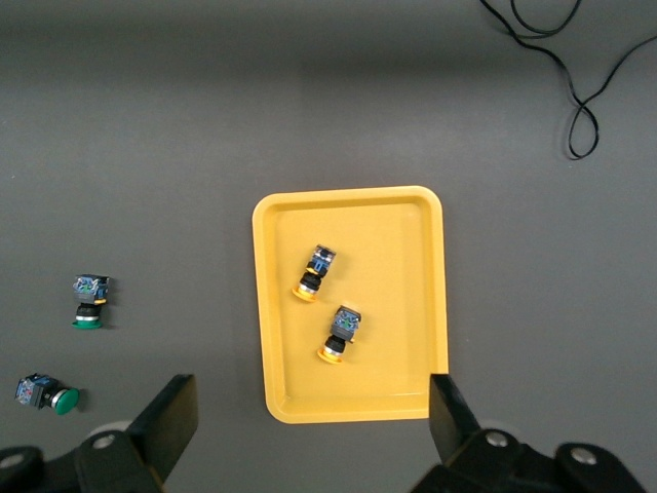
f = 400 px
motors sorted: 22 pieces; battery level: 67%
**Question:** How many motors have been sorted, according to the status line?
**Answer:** The status line says 22 pieces have been sorted.

**Question:** How far off is the spot at (x=465, y=45) from whoever took this picture?
**Answer:** approximately 56.6 centimeters

**Question:** Estimate the camera's range to the spot at (x=286, y=37).
**Answer:** approximately 57.6 centimeters

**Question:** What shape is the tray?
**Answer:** The tray is a rectangle with rounded corners.

**Question:** How far away does the yellow tray at (x=421, y=258) sit from the point where this was shot?
**Answer:** approximately 58.7 centimeters

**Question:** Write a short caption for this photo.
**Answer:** Small servo motors in and beside a yellow tray

**Question:** ok so the spot at (x=174, y=458) and the spot at (x=380, y=261), which one is further away from the camera in this shot
**Answer:** the spot at (x=380, y=261)

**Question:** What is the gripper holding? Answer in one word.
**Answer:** Nothing

